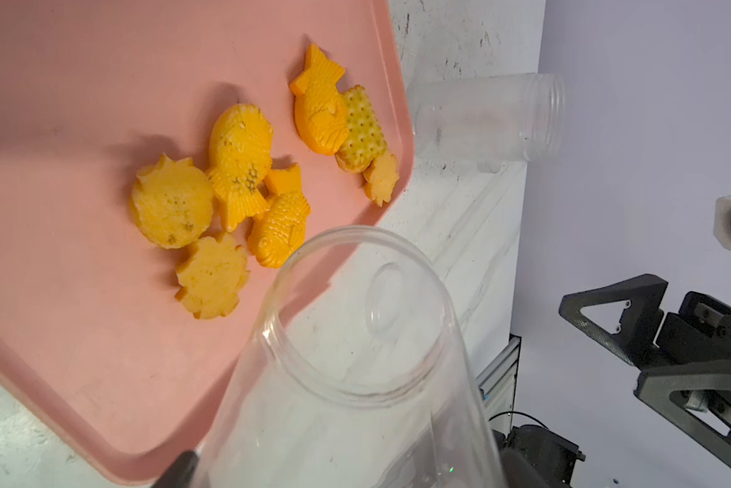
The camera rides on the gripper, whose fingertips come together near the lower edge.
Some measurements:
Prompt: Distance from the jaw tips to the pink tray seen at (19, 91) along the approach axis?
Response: 0.102 m

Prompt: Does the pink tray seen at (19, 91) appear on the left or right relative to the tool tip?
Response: left

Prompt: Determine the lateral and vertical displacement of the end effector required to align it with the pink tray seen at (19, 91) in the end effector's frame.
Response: left 0.124 m; up 0.062 m

